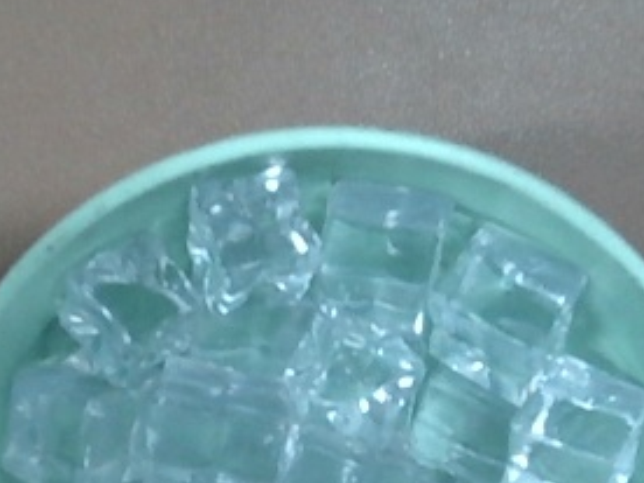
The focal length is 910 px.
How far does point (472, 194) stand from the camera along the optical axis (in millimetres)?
147

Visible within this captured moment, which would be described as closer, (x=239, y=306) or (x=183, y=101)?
(x=239, y=306)

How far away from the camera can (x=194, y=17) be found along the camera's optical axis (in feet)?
0.62

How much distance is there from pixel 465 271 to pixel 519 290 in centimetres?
1.0

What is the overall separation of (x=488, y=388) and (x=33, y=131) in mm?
106

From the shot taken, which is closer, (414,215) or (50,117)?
(414,215)

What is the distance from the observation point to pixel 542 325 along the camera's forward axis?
0.526 ft

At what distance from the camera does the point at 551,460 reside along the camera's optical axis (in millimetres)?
161

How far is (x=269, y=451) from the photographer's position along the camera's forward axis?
0.16m

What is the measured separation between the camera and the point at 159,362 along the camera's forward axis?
0.527 feet

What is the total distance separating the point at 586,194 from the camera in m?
0.19

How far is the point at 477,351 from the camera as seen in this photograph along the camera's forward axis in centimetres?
16.3

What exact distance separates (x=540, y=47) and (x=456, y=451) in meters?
0.08

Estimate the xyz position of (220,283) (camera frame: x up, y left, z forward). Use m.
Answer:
(-0.008, 0.018, 0.159)

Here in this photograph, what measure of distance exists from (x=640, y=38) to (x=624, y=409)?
0.08m

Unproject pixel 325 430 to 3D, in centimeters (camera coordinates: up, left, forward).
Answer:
(-3.5, -0.1, 16.3)

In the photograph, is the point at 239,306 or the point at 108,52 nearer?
the point at 239,306

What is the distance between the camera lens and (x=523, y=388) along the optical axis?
162mm

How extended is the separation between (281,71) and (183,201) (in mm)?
51

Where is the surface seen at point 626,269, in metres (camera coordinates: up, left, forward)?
(-0.004, -0.046, 0.137)

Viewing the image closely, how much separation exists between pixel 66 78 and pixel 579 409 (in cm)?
12.1
